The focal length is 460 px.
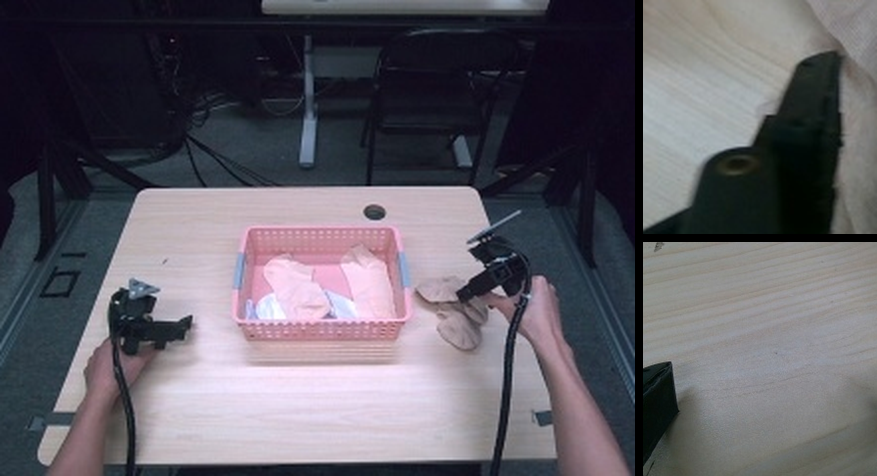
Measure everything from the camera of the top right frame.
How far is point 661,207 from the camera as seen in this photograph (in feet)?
0.65

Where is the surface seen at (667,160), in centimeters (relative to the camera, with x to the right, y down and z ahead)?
(-3.4, 1.6, 19.4)

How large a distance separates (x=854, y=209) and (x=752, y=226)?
90mm

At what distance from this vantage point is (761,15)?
0.18 meters

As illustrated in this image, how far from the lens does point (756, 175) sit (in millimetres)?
73

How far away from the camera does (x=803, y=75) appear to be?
96 millimetres

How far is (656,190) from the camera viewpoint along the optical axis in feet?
0.65

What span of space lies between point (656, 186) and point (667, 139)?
19mm

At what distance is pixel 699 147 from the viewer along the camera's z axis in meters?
0.19

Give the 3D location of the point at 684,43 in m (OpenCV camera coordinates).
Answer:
(-0.028, -0.029, 0.187)

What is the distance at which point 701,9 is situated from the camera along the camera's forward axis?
7.24 inches

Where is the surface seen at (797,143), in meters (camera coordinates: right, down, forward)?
(0.006, 0.004, 0.078)

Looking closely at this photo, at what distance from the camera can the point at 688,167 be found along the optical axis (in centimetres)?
19.1

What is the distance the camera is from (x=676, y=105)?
0.19 metres
